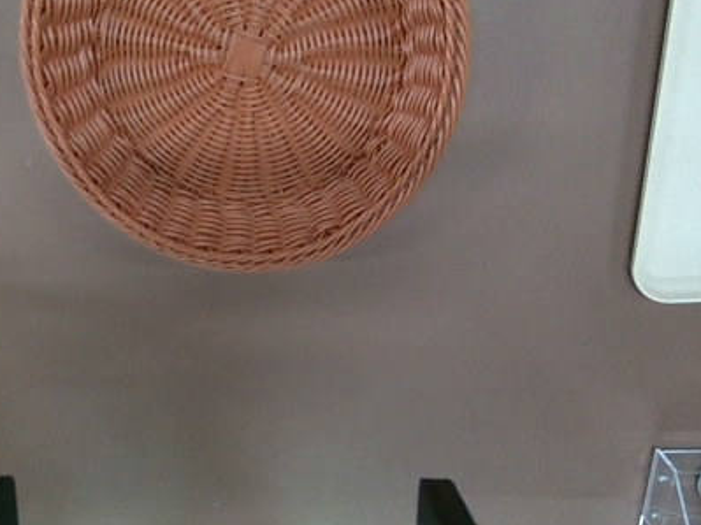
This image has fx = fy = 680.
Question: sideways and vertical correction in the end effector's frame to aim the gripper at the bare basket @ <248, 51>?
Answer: Left 3 millimeters, then up 152 millimeters.

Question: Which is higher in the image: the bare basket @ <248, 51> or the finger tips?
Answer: The bare basket @ <248, 51>.

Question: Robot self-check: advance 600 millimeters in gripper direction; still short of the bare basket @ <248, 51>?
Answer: Nope.

